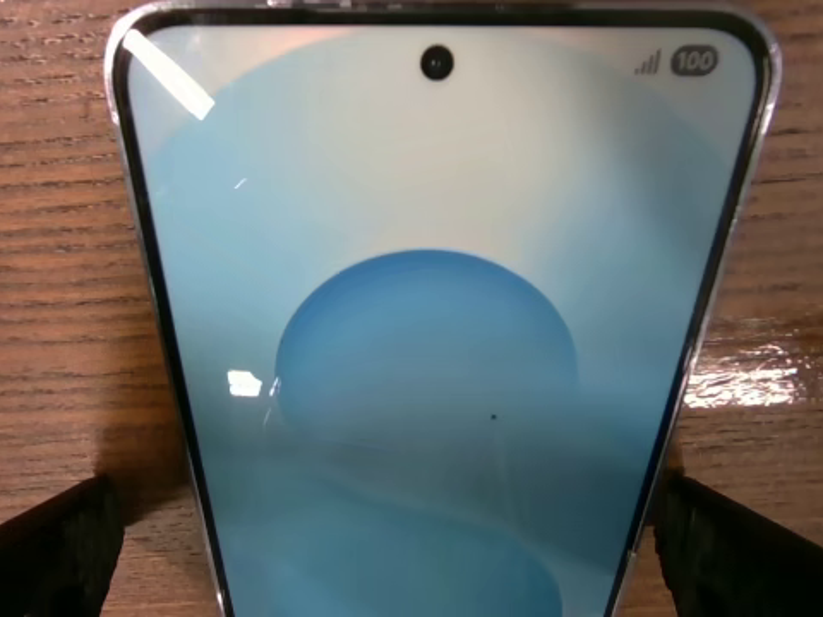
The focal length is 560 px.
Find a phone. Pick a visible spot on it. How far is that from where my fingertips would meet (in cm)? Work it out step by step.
Where the fingertips would meet: pixel (390, 506), depth ≈ 9.5 cm
Phone: pixel (438, 180), depth ≈ 6.9 cm
Forward = object depth − fingertip depth = 6.9 − 9.5 = -2.6 cm
Right of the fingertips ≈ 0.6 cm
Down from the fingertips ≈ -5.0 cm
Distance = √(forward² + right² + down²) = √((-2.6)² + 0.6² + (-5.0)²) = 5.7 cm
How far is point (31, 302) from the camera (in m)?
0.080
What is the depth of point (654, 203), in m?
0.071
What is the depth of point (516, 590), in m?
0.103
